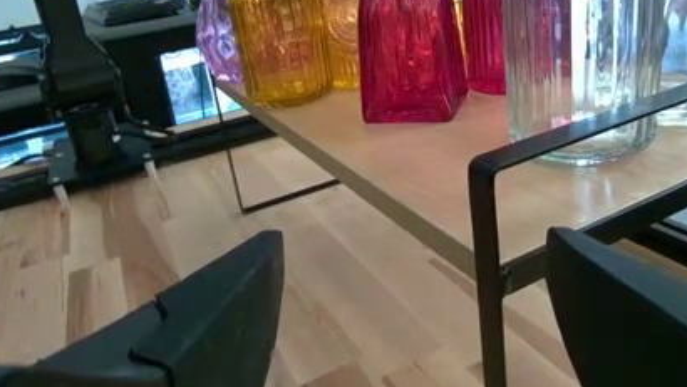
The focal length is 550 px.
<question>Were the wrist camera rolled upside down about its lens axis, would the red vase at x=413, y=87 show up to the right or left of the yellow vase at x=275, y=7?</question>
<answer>left</answer>
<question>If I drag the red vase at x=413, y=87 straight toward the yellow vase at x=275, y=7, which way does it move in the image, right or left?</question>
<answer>left</answer>
